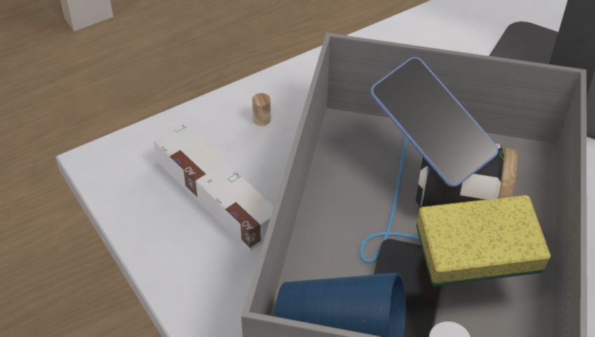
**Question:** Do you think the cylinder @ <261, 109> or the cup @ <347, 303> is closer to the camera?
**Answer:** The cup.

**Question:** Depth reading at the sponge @ <481, 240>?
**Answer:** 86.5 cm.

**Question:** How far from the camera would you say the phone @ <434, 121> is?
**Answer:** 96.7 cm.

**Question:** What's the depth of the point at <355, 47> in this frame?
**Answer:** 105.1 cm.

**Question:** Could you estimate how far the point at <161, 138> is from the camera?
**Answer:** 104.9 cm.

